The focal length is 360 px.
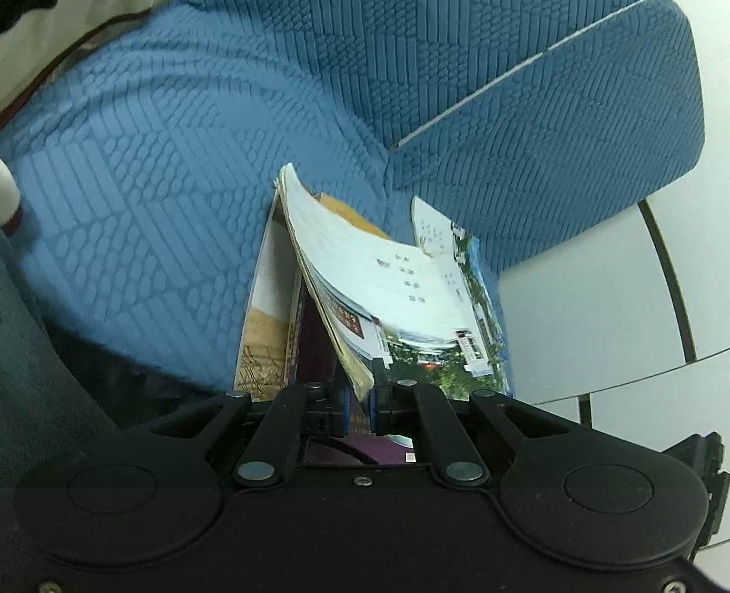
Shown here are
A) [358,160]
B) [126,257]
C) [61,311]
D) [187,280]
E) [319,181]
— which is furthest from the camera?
[358,160]

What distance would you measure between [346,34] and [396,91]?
0.108 meters

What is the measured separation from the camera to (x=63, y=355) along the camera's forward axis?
0.150 m

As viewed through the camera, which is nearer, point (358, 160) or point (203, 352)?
point (203, 352)

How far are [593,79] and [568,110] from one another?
64mm

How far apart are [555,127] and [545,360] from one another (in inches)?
18.82

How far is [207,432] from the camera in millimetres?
70

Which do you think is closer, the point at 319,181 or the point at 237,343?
the point at 237,343

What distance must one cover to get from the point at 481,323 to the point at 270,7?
22.29 inches

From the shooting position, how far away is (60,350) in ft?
0.490

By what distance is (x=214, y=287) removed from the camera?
241 millimetres

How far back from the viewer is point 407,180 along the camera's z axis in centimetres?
48.4

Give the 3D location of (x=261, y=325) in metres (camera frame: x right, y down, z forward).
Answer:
(-0.076, 0.022, 0.252)

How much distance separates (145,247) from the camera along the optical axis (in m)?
0.206

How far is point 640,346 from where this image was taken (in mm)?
541

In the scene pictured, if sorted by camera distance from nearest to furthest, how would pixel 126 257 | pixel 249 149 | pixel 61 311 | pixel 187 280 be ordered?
pixel 61 311
pixel 126 257
pixel 187 280
pixel 249 149

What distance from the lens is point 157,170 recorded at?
0.224m

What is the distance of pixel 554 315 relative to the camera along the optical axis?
68.6 cm

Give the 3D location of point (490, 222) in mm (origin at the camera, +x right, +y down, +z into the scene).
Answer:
(226, -132, 598)

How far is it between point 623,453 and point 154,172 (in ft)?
0.989

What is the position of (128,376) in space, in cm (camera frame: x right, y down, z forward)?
(-14.6, 5.1, 17.9)

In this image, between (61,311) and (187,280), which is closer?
(61,311)

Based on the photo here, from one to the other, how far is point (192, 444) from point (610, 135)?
618 millimetres
